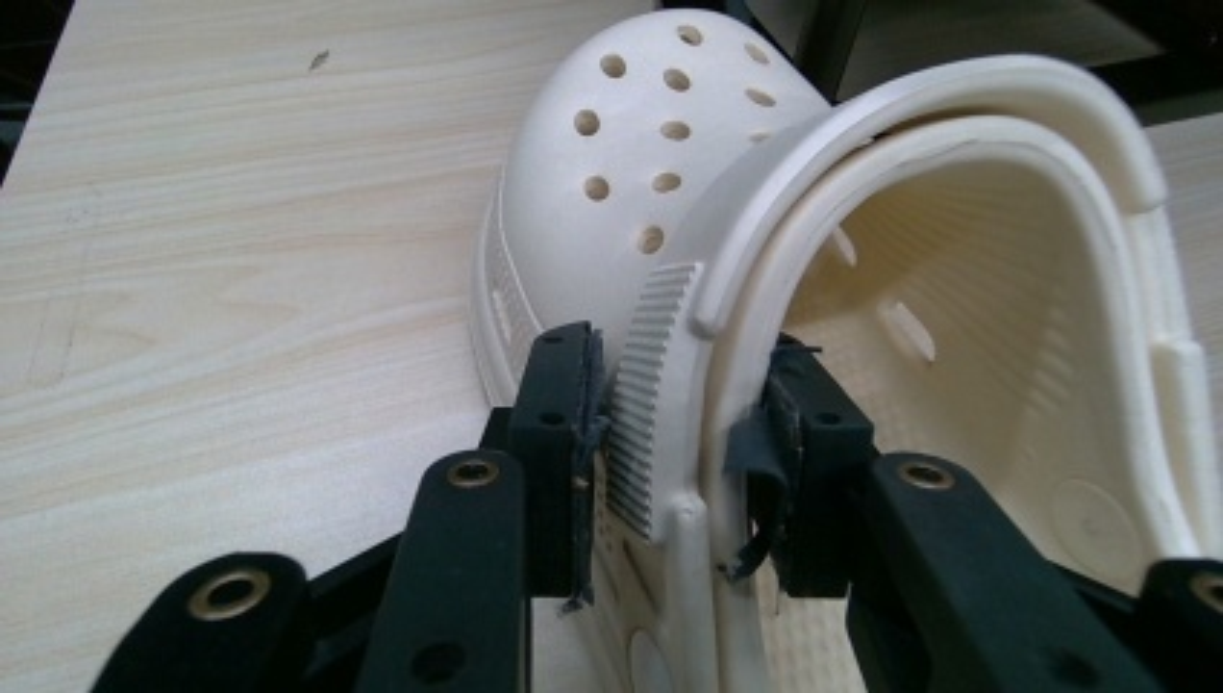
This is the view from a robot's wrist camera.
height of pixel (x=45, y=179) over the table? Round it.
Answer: It's 0 centimeters up.
